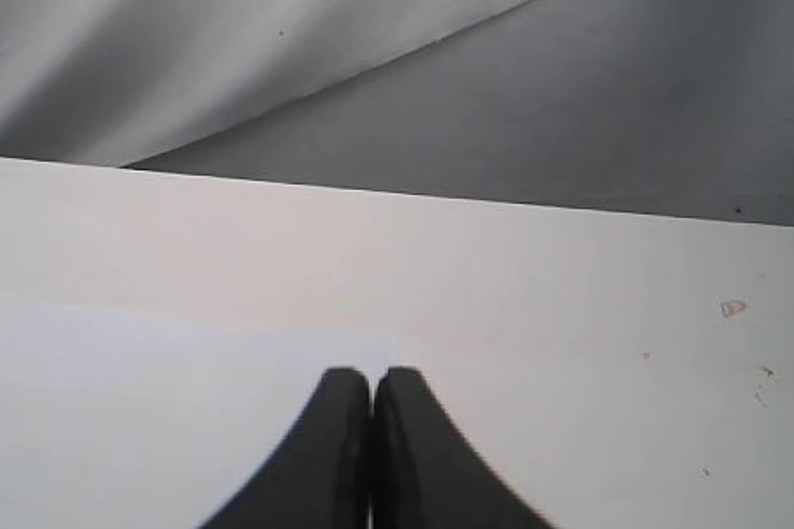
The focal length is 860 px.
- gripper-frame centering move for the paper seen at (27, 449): left by 16 cm; down by 18 cm
